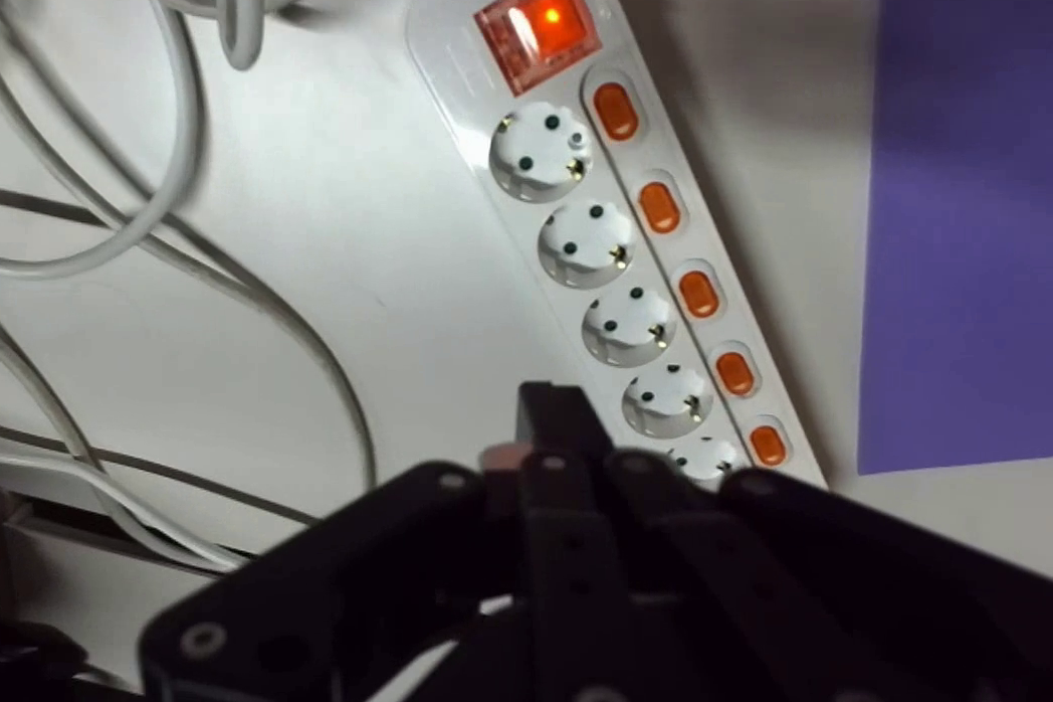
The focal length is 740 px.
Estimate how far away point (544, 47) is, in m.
0.266
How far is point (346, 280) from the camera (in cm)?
36.1
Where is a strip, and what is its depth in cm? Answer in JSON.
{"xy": [451, 55], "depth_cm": 27.0}
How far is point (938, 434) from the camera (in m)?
0.362
